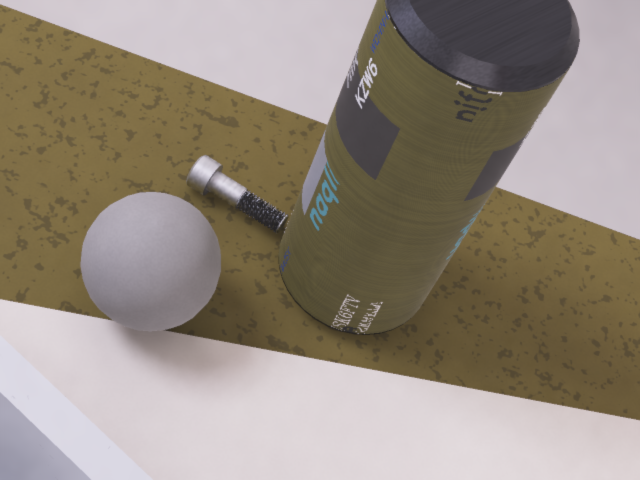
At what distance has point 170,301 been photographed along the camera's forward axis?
1.138 ft

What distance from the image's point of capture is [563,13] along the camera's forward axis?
0.999 ft

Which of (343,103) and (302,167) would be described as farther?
(302,167)

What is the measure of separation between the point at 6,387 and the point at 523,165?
3.726 ft

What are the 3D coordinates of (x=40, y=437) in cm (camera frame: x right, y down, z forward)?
(-6.4, 4.5, 27.1)

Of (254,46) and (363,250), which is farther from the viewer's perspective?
(254,46)

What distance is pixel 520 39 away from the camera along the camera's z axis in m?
0.29

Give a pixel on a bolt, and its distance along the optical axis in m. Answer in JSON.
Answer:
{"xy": [233, 193], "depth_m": 0.403}

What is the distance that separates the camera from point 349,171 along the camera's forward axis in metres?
0.33

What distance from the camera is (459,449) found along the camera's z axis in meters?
0.38

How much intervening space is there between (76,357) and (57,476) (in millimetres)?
87

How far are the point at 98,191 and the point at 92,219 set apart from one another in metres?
0.01

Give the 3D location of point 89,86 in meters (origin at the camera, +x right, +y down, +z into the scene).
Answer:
(-0.083, -0.055, 0.425)

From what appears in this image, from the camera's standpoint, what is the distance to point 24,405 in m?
0.27

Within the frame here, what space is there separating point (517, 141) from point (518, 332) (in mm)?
113

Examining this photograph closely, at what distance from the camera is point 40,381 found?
0.28 m

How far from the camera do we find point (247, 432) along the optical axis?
0.36m

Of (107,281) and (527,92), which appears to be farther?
(107,281)
